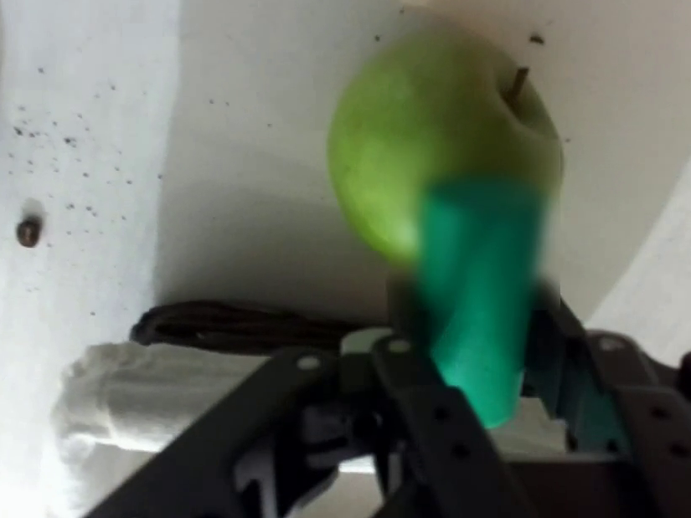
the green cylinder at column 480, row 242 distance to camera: 139 mm
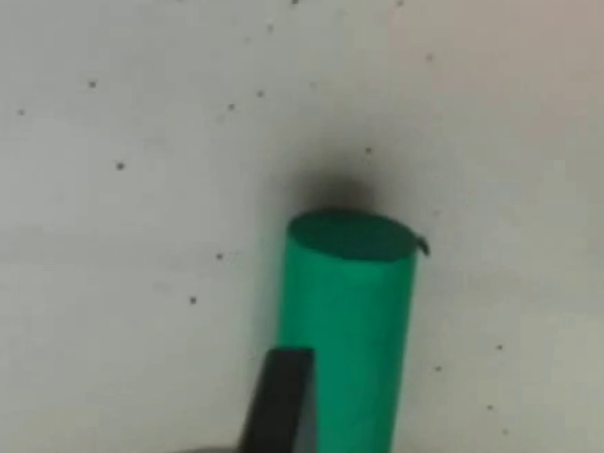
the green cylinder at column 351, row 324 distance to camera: 214 mm
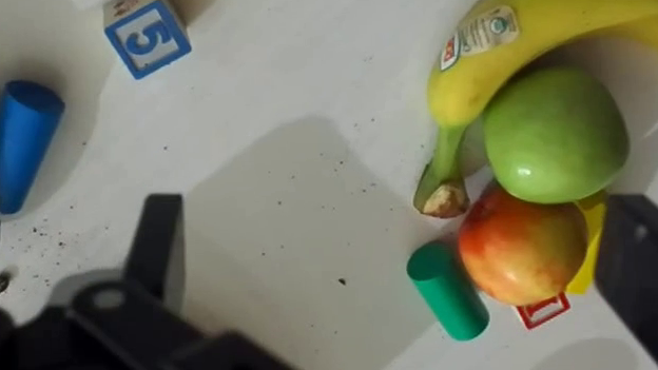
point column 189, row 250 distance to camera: 433 mm
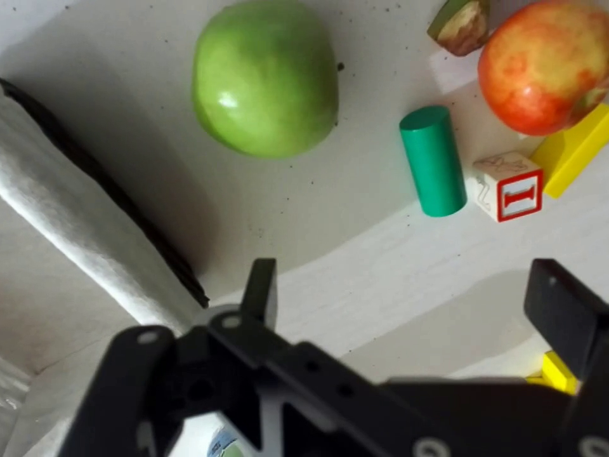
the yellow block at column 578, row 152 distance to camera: 276 mm
